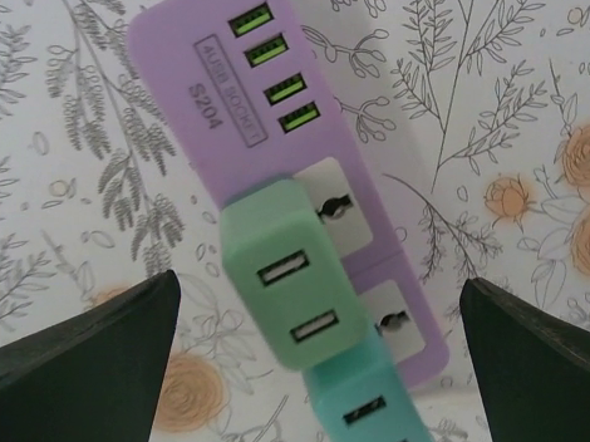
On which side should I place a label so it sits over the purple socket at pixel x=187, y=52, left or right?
left

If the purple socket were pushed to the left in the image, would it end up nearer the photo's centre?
no

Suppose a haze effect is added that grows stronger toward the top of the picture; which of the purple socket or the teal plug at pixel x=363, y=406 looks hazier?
the purple socket

